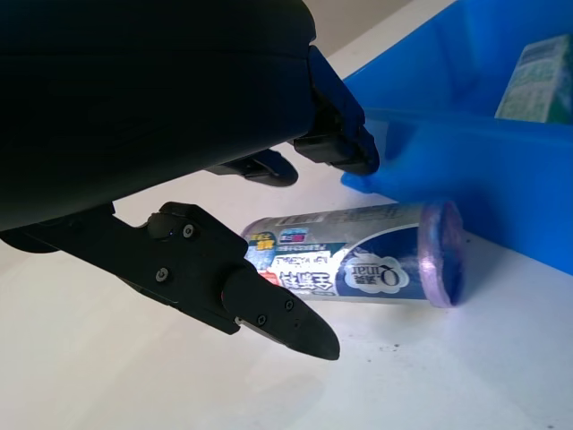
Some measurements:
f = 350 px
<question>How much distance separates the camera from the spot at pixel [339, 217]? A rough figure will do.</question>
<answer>13 cm</answer>
